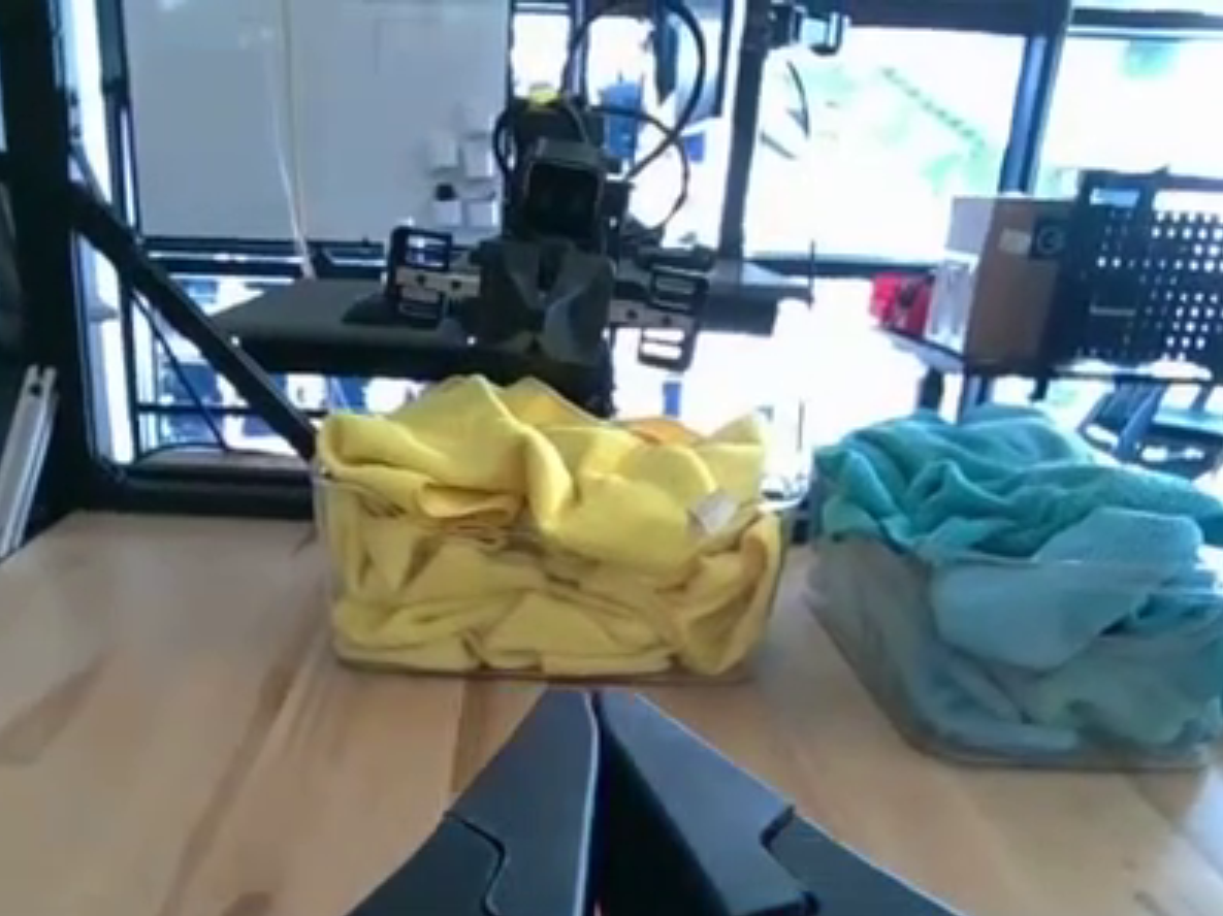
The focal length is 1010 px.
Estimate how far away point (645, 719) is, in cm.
9.6
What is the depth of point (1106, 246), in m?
2.130
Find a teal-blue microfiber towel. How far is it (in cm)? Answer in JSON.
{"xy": [976, 484], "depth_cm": 52.9}
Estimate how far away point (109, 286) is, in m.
0.748
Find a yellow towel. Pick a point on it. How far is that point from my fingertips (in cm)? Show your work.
Where the fingertips would meet: at (601, 729), depth: about 10.9 cm
Yellow towel: at (552, 536), depth: about 48.4 cm
Forward = object depth - fingertip depth = 48.4 - 10.9 = 37.5 cm
Right of the fingertips: about 1.3 cm
Down from the fingertips: about -2.9 cm
Total distance = sqrt(forward^2 + right^2 + down^2) = sqrt(37.5^2 + 1.3^2 + (-2.9)^2) = 37.6 cm
